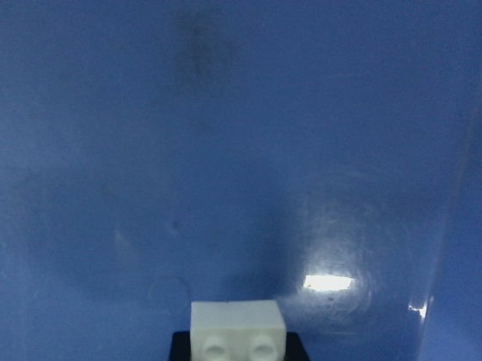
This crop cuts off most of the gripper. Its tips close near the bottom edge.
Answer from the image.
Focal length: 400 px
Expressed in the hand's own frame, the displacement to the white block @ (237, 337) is 0.1 inches to the left, 0.7 inches up and 0.9 inches back.
